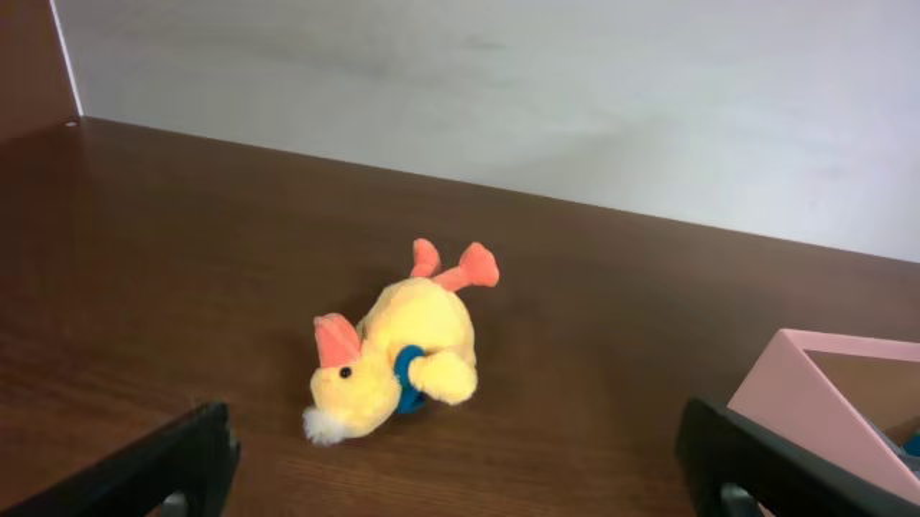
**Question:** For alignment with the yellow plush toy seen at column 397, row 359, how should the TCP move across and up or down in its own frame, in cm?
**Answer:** left 3.6 cm, down 9.7 cm

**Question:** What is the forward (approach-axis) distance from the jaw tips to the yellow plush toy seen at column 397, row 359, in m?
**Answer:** ~0.144 m

